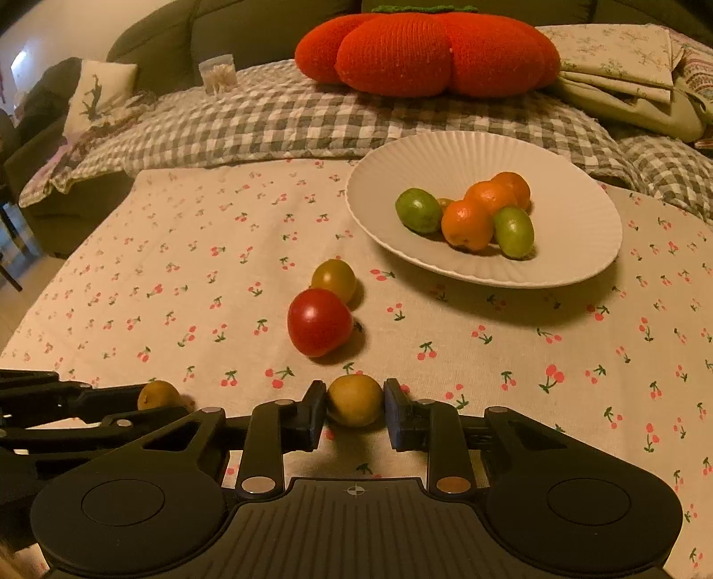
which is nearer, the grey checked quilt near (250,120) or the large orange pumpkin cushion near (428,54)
Looks like the large orange pumpkin cushion.
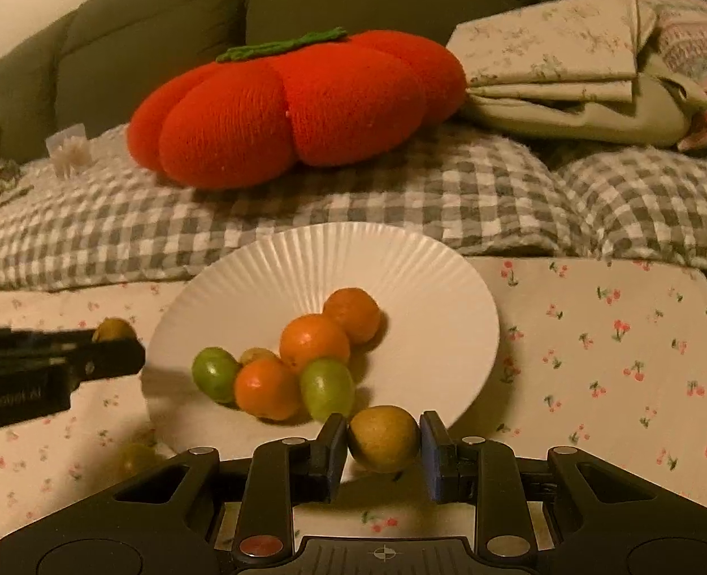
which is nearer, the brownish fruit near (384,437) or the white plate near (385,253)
Looks like the brownish fruit.
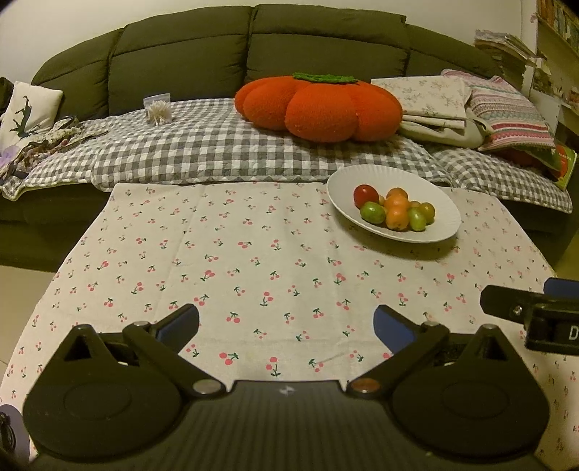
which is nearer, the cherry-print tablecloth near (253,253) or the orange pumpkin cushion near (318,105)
Looks like the cherry-print tablecloth.
